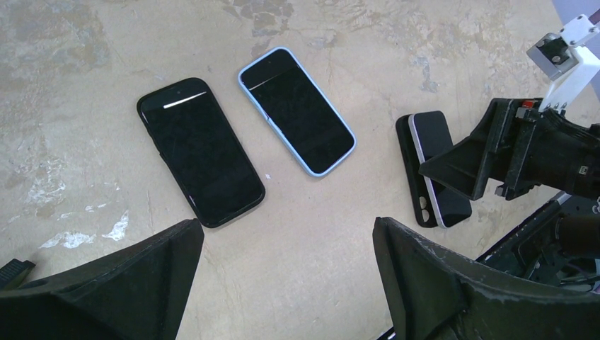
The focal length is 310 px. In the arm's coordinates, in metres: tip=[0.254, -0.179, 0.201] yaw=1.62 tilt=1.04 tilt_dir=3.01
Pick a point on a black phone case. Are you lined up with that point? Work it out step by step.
Black phone case: pixel (255, 203)
Where the gripper would land, going straight down: (244, 226)
Offset right in the image ~ 0.009 m
Offset up in the image ~ 0.024 m
Image right, in the arm's axes = (cos(yaw), sin(yaw)) = (cos(1.62), sin(1.62)) = (-0.049, 0.999)
Image up, in the arm's axes = (-sin(yaw), cos(yaw)) = (-0.999, -0.049)
Move = offset right * image right + offset up * image up = 0.009 * (-0.049, 0.999) + 0.024 * (-0.999, -0.049) = (-0.024, 0.008) m
Goal = tip + move = (0.254, -0.179) + (-0.024, 0.008) = (0.230, -0.171) m
Distance to move = sqrt((-0.024)**2 + 0.008**2) = 0.025 m
Lined up (within 0.02 m)? 0.025 >= 0.02, so no
